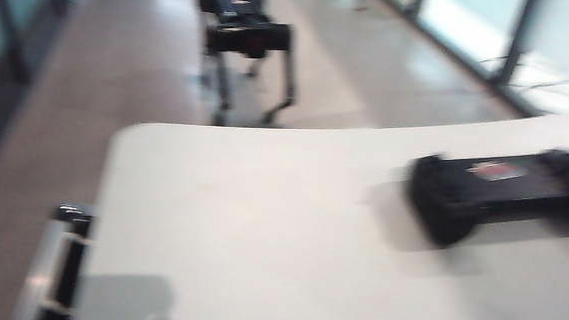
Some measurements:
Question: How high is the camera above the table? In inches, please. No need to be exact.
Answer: ~12 inches

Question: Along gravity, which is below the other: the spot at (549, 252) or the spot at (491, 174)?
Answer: the spot at (549, 252)

